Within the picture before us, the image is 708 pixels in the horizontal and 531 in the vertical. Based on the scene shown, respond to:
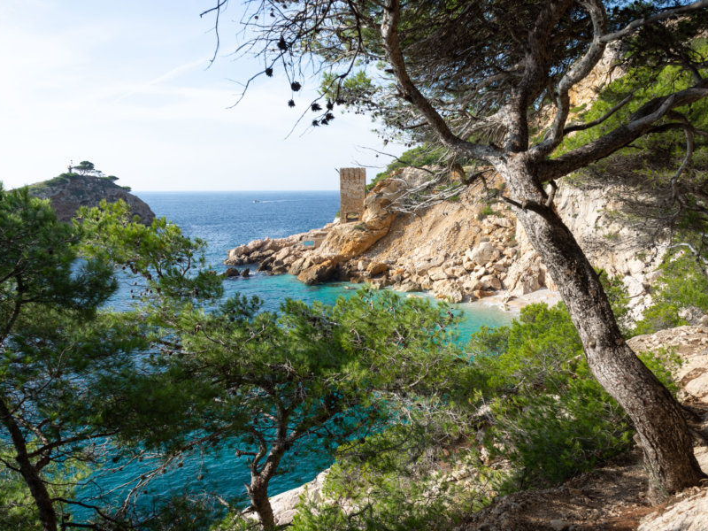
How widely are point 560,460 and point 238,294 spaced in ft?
13.4

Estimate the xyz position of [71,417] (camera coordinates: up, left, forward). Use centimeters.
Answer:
(-121, 225, 335)

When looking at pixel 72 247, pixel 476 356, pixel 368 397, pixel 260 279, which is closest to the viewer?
pixel 72 247

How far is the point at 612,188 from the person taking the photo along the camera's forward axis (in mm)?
8143

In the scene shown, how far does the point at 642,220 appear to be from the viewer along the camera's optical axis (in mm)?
7951

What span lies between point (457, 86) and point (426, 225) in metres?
24.3

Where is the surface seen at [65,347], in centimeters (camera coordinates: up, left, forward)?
(-70, 246, 360)

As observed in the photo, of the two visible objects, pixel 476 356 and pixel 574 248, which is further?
pixel 476 356

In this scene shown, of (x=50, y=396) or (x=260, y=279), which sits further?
(x=260, y=279)

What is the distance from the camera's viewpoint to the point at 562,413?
14.8 feet

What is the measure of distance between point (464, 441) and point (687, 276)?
5789 mm

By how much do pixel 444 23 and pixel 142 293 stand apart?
461cm

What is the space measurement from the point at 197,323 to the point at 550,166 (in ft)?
13.3

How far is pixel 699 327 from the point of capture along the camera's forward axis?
8575 mm

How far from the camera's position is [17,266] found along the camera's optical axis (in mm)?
3564

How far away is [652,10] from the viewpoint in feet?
12.5

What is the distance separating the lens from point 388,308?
576 centimetres

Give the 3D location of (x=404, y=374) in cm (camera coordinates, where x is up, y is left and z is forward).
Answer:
(-134, -62, 508)

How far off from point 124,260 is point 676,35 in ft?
21.0

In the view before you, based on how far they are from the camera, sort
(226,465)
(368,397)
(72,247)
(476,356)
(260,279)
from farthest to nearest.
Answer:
(260,279), (226,465), (476,356), (368,397), (72,247)

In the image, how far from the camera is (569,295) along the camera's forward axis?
2.99m

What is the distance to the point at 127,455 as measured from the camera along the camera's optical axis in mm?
3889

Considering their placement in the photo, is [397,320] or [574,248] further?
[397,320]
